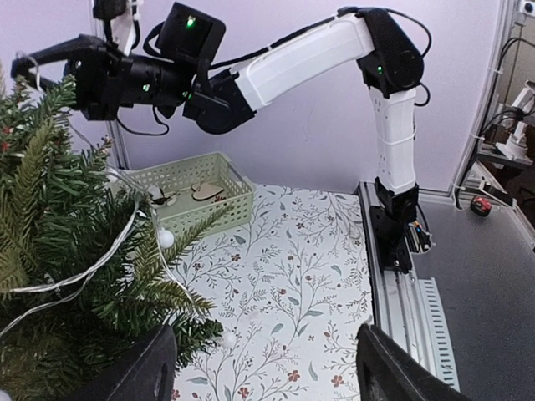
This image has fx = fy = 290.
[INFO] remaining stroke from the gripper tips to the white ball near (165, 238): 124 millimetres.
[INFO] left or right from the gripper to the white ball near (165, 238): Left.
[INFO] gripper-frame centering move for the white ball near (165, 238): 82 millimetres left and 40 millimetres down.
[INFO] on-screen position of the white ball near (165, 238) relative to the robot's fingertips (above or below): Above.
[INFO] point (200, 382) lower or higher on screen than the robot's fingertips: Lower.
